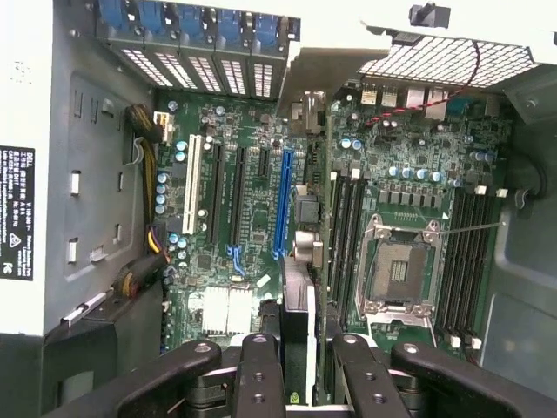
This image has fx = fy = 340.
Which lies at a shorter distance from the camera: pixel (96, 287) or the processor socket near (395, 269)?
pixel (96, 287)
What's the depth to pixel (418, 283) in cm? No need to be exact.
33cm
What's the front-to-back distance from the gpu near (297, 305) to pixel (449, 154), relative to the camera in cm? No need to be exact.
20cm
Could you check which is nearer to the camera, pixel (357, 285) or pixel (349, 346)?
pixel (349, 346)
